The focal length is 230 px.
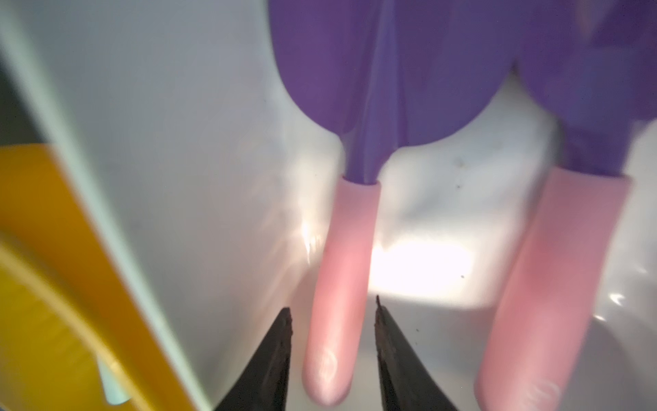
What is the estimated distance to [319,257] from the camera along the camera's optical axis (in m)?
0.117

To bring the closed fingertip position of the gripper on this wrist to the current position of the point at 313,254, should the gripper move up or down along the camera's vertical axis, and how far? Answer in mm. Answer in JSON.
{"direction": "up", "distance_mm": 23}

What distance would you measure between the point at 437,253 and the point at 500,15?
0.080 meters

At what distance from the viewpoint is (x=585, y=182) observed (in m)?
0.069

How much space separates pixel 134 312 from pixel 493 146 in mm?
132

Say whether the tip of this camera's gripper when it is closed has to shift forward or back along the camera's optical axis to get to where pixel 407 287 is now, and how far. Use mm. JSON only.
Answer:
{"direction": "forward", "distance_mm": 19}

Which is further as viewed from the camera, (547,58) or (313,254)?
(313,254)

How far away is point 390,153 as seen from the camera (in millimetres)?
82

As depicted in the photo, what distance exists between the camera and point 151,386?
0.272 ft

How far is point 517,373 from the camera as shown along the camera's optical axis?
0.090 metres

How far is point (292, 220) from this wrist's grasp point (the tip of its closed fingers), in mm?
45

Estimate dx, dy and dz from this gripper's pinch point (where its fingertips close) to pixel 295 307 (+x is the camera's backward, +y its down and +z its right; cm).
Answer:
(-2.2, 0.2, -1.7)

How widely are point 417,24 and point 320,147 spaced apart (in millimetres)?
48

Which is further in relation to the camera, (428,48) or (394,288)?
(394,288)

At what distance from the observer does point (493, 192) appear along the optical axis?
0.085m

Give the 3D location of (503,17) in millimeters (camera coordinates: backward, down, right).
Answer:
(-61, -44, 47)

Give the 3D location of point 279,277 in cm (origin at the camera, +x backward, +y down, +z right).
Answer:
(-10.3, 3.4, -2.2)

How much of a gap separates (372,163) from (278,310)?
0.248 ft

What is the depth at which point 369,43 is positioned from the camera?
2.71 inches

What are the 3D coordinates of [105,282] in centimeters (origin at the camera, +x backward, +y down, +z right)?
(-7.3, 2.6, -7.0)

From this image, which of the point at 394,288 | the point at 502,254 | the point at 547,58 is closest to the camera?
the point at 547,58

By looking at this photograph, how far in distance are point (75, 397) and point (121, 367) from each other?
0.656 ft

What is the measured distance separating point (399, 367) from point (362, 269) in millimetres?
31

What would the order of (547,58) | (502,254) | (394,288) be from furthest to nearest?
(394,288) → (502,254) → (547,58)

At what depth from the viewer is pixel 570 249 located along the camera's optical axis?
72 mm

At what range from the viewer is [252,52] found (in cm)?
7.3
